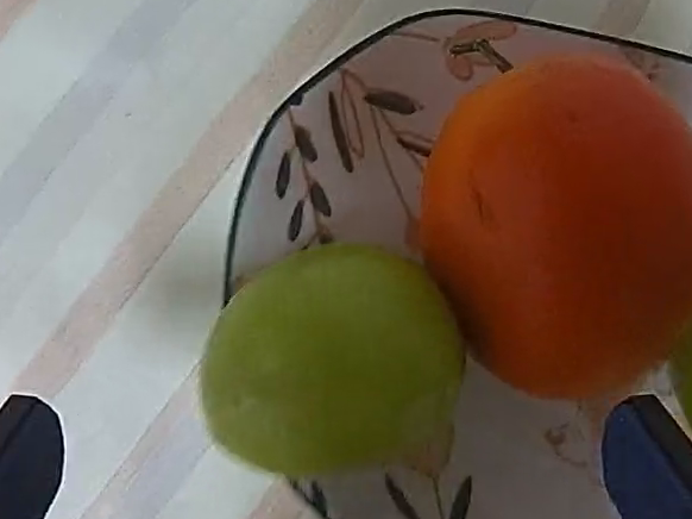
Prompt: How wide is the green fruit @ [333, 362], so I know how far to open the claw?
Response: 2.3 in

Prompt: How far is the green fruit @ [333, 362] from me, looking through this camera?
Response: 5.8 in

Prompt: Length of the straight line joining the oblong floral plate @ [517, 496] and the green fruit @ [333, 362]?
Response: 3.7 in

Prompt: Can you tell how far the oblong floral plate @ [517, 496] is from the camera?
Response: 7.9 in

